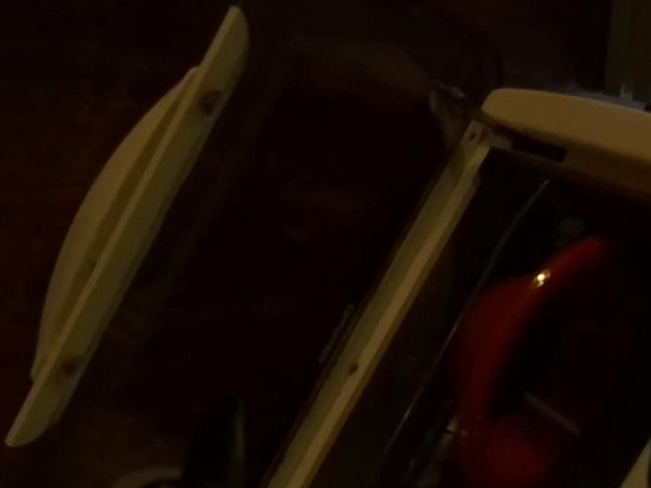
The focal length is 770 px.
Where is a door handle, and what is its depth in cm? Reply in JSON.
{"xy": [118, 243], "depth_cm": 30.1}
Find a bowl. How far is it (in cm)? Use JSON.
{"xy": [495, 343], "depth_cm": 35.7}
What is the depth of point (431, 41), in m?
0.409
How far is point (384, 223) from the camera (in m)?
0.438
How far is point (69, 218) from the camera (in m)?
0.324
